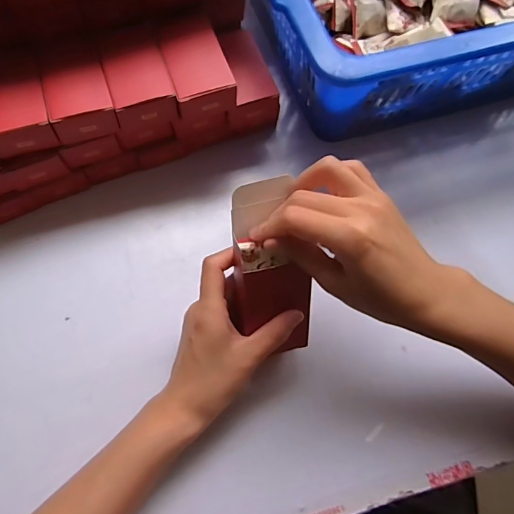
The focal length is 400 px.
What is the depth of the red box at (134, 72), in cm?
35.6
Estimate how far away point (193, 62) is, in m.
0.340
